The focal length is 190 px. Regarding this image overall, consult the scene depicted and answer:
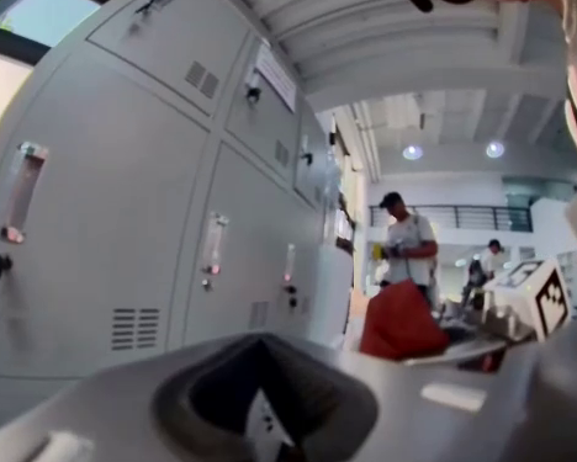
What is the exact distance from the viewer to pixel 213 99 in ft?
1.02

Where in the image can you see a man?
[402,242]

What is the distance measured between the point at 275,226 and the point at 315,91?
165.8 cm

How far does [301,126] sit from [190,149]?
0.51 m

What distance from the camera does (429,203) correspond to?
576.7cm

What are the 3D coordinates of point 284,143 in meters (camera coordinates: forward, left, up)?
(0.548, 0.008, 0.269)

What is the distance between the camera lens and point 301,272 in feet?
2.13

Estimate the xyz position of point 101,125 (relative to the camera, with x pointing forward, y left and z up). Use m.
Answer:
(0.149, 0.230, 0.143)

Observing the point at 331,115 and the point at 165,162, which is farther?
the point at 331,115

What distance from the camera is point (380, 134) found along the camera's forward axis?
5396 millimetres

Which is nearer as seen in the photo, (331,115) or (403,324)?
(403,324)

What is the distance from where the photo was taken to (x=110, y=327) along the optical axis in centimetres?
15.4

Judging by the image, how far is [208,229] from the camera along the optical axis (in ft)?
1.01

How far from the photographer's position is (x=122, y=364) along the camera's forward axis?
0.514ft

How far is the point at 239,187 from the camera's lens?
14.93 inches

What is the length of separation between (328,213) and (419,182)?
6.99 m

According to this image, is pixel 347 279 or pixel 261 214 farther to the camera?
pixel 347 279

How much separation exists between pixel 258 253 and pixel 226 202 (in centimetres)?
14.9
